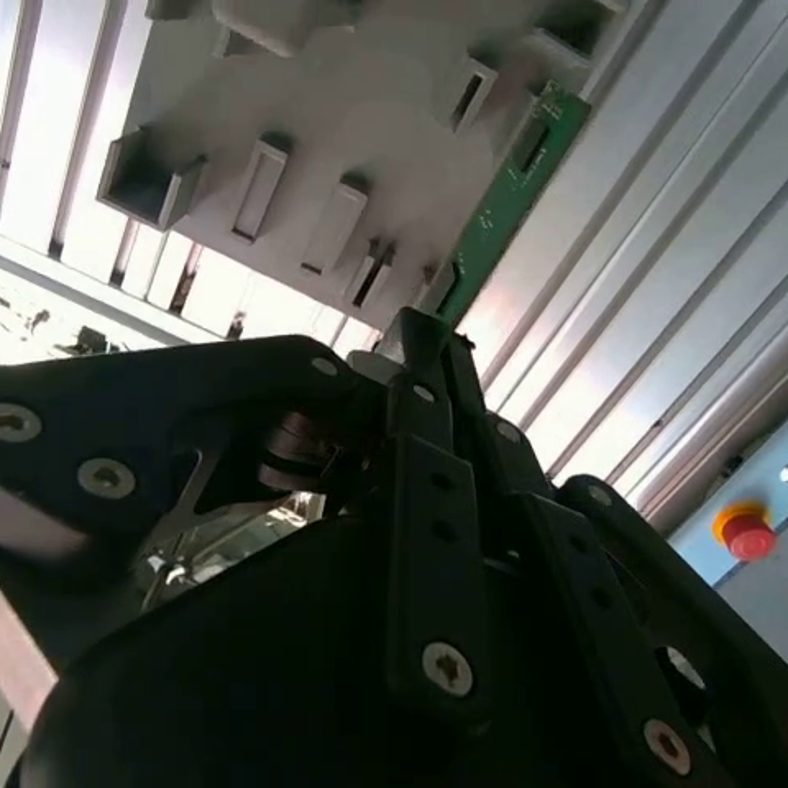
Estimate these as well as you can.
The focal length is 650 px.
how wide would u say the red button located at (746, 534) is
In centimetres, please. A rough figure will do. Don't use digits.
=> three centimetres
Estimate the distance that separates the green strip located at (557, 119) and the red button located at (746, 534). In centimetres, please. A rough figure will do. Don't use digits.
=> thirty-five centimetres
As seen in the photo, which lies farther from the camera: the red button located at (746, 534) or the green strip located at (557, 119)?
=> the red button
